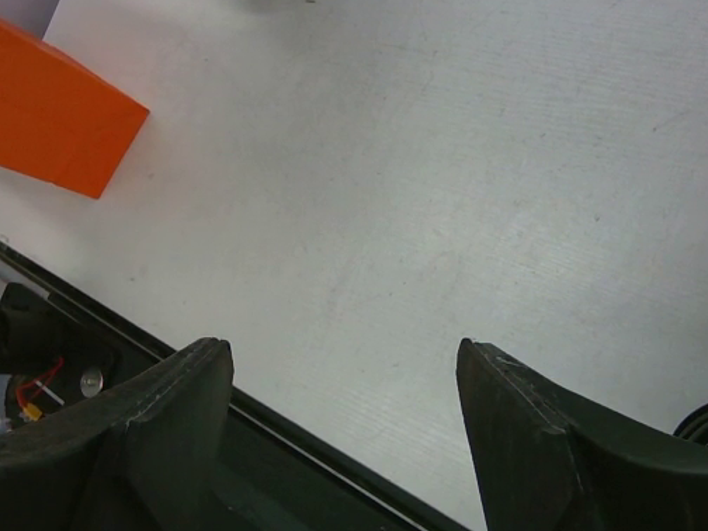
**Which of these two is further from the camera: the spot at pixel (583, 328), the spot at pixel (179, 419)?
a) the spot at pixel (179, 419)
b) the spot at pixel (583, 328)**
b

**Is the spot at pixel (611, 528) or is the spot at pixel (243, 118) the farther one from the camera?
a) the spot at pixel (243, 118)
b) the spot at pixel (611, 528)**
a

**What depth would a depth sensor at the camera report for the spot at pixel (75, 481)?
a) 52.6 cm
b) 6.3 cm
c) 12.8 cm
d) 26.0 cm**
b

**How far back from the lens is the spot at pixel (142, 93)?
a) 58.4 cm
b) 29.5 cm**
a

